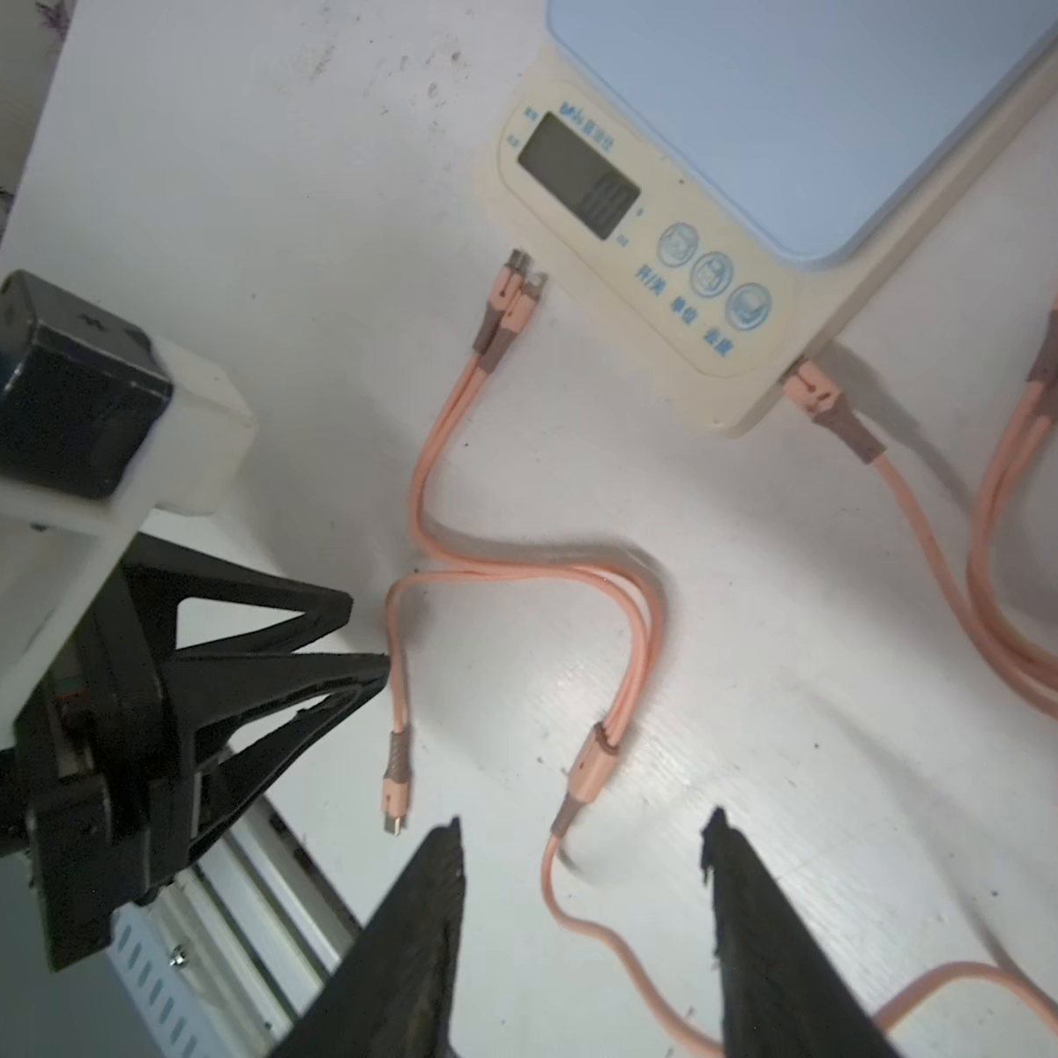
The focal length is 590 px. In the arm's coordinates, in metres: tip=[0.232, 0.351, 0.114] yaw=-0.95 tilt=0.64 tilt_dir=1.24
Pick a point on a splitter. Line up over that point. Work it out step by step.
Splitter: pixel (593, 763)
Where the gripper would land: (709, 706)
Error right in the picture ≈ -0.038 m
Error up in the picture ≈ -0.020 m
Picture right, in the arm's axes = (cos(yaw), sin(yaw)) = (cos(-0.95), sin(-0.95)) = (0.582, -0.813)
Picture up, in the arm's axes = (-sin(yaw), cos(yaw)) = (0.813, 0.582)
Move = error right × picture right + error up × picture up = -0.038 × (0.582, -0.813) + (-0.020) × (0.813, 0.582) = (-0.038, 0.019) m
Target = tip + move = (0.232, 0.351) + (-0.038, 0.019) = (0.194, 0.370) m
Length of the move = √((-0.038)² + 0.019²) = 0.042 m
Lined up already (within 0.02 m)? 0.042 ≥ 0.02, so no
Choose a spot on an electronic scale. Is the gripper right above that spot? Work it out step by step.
Electronic scale: pixel (823, 108)
Where the gripper would land: (709, 706)
Error right in the picture ≈ 0.036 m
Error up in the picture ≈ 0.154 m
Picture right, in the arm's axes = (cos(yaw), sin(yaw)) = (cos(-0.95), sin(-0.95)) = (0.582, -0.813)
Picture up, in the arm's axes = (-sin(yaw), cos(yaw)) = (0.813, 0.582)
Move = error right × picture right + error up × picture up = 0.036 × (0.582, -0.813) + 0.154 × (0.813, 0.582) = (0.146, 0.060) m
Target = tip + move = (0.232, 0.351) + (0.146, 0.060) = (0.378, 0.411) m
Length of the move = √(0.146² + 0.060²) = 0.158 m
Lined up (within 0.02 m)? 0.158 ≥ 0.02, so no
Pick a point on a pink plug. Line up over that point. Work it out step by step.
Pink plug: pixel (819, 397)
Where the gripper would land: (709, 706)
Error right in the picture ≈ 0.034 m
Error up in the picture ≈ 0.087 m
Picture right, in the arm's axes = (cos(yaw), sin(yaw)) = (cos(-0.95), sin(-0.95)) = (0.582, -0.813)
Picture up, in the arm's axes = (-sin(yaw), cos(yaw)) = (0.813, 0.582)
Move = error right × picture right + error up × picture up = 0.034 × (0.582, -0.813) + 0.087 × (0.813, 0.582) = (0.091, 0.023) m
Target = tip + move = (0.232, 0.351) + (0.091, 0.023) = (0.323, 0.374) m
Length of the move = √(0.091² + 0.023²) = 0.094 m
Lined up already (within 0.02 m)? 0.094 ≥ 0.02, so no
